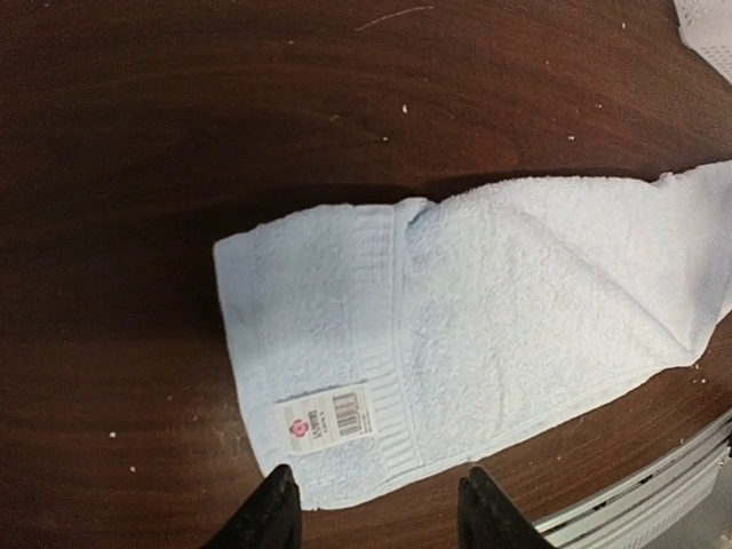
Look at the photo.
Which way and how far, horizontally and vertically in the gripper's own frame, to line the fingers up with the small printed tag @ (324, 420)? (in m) You'd move 0.028m left and 0.054m down.
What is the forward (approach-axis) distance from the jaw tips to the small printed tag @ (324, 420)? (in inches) About 3.1in along the axis.
